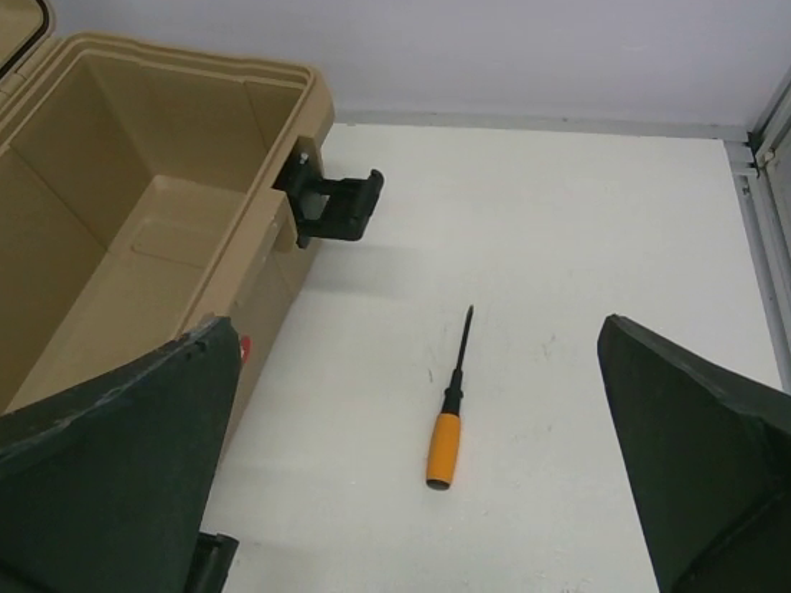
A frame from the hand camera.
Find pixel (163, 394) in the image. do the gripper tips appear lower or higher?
Higher

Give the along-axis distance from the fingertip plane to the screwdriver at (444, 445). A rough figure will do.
11 cm

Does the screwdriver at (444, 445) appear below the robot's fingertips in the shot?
Yes

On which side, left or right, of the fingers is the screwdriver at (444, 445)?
Right

